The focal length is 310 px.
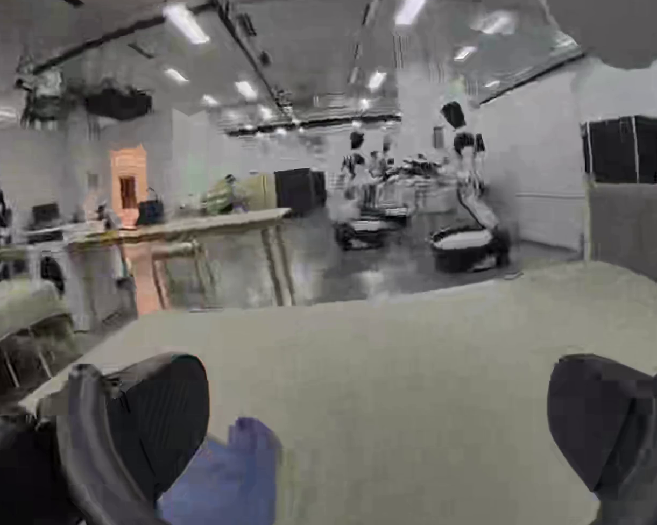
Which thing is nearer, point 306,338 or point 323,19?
point 306,338

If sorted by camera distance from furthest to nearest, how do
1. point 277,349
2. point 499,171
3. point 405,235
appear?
point 405,235
point 499,171
point 277,349

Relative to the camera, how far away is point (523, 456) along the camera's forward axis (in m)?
0.361

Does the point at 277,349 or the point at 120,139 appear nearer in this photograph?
the point at 277,349

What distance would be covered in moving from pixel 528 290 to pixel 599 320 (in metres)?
0.327

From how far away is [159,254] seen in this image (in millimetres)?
2886

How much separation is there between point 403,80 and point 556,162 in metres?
4.066

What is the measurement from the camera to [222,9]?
3225 mm

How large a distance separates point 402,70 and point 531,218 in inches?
165.75

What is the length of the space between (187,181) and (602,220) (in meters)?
7.635

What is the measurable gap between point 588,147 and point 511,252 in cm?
238.9

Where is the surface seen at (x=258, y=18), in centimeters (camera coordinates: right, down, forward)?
(-188.7, -549.0, 546.3)

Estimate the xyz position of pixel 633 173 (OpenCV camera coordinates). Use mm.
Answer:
(3744, -938, 2360)

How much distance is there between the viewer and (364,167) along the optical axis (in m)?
3.688

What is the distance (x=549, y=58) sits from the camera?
5756 mm

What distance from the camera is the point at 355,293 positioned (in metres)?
2.541

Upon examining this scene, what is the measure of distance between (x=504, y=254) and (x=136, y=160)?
768.2 centimetres

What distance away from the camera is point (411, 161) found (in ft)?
7.517

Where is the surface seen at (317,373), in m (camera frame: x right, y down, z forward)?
(-0.033, 0.272, 0.730)

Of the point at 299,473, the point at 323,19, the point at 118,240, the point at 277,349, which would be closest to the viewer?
the point at 299,473

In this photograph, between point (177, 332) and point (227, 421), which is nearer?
point (227, 421)

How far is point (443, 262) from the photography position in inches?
101.18

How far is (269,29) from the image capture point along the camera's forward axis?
5.929 m
